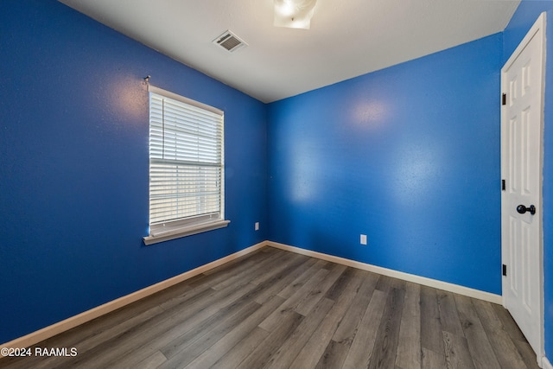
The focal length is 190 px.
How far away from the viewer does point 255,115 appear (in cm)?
324

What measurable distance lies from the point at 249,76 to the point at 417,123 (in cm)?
211

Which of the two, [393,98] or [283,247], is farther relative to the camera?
[283,247]

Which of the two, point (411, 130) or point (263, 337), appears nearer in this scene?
point (263, 337)

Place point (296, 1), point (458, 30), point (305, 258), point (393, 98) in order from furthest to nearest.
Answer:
point (305, 258) > point (393, 98) > point (458, 30) > point (296, 1)

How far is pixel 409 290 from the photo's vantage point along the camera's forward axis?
202 centimetres

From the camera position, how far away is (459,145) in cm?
194

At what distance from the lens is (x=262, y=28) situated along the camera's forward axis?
5.66 feet

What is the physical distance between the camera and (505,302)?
172 centimetres

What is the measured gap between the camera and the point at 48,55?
4.71 feet

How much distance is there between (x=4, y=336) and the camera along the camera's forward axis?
50.0 inches

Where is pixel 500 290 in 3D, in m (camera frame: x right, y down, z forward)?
(2.05, 0.97, 1.77)

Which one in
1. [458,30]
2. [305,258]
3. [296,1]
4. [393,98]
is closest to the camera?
[296,1]

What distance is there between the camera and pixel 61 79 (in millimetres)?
1486

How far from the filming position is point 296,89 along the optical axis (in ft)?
9.62

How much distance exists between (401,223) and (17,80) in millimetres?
3558

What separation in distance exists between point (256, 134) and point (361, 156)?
5.56ft

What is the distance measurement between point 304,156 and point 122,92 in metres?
2.28

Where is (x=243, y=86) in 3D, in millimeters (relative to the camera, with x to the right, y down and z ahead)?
(-488, -1432, 2840)

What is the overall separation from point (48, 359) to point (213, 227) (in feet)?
5.13

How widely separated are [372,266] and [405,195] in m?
0.97

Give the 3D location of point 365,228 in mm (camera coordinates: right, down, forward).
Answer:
(1156, 569, 2502)
